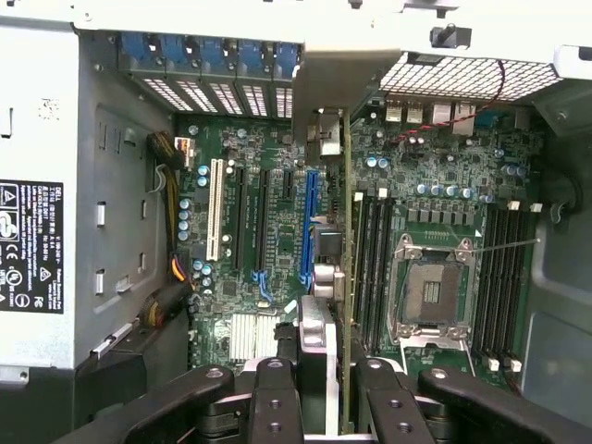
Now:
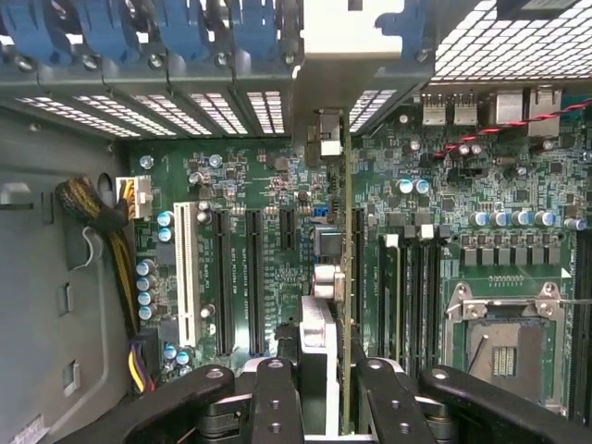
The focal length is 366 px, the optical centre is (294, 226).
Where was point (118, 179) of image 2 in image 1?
[176, 138]
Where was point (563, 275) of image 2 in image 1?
[476, 234]
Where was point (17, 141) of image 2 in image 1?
[134, 104]
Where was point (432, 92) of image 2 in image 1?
[393, 99]
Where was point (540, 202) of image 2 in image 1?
[464, 182]
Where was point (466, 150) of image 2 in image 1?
[414, 140]
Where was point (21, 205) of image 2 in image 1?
[132, 143]
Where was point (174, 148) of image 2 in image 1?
[213, 122]
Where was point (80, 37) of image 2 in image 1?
[192, 50]
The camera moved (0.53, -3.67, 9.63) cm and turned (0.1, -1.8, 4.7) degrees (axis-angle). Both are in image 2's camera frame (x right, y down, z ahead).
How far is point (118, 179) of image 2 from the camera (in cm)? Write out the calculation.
In image 1: (176, 138)
Lens distortion: small
Without the rotation = (176, 138) rotated by (-0.1, 1.8, -4.7) degrees = (182, 149)
Shift in x = 182 - 118 = 64 px
Pixels from centre = 182 - 294 = -112 px
Depth = (focal length × move right - pixels from centre × move ahead) / shift = (366 × 0.53 - (-112) × 9.63) / 64 = (193.98 - (-1078.56)) / 64 = 1272.54 / 64 = 19.9 cm
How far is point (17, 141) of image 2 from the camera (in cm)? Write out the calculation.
In image 1: (134, 104)
Lens distortion: small
Without the rotation = (134, 104) rotated by (-0.1, 1.8, -4.7) degrees = (138, 119)
Shift in x = 138 - 17 = 121 px
Pixels from centre = 138 - 294 = -156 px
Depth = (focal length × move right - pixels from centre × move ahead) / shift = (366 × 0.53 - (-156) × 9.63) / 121 = (193.98 - (-1502.28)) / 121 = 1696.26 / 121 = 14.0 cm
